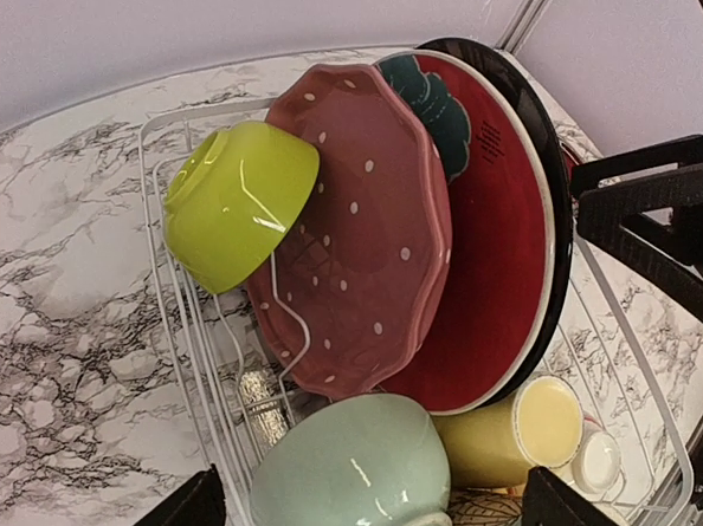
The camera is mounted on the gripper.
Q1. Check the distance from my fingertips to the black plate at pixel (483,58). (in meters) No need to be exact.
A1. Roughly 0.18m

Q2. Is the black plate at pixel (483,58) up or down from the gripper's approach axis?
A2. Up

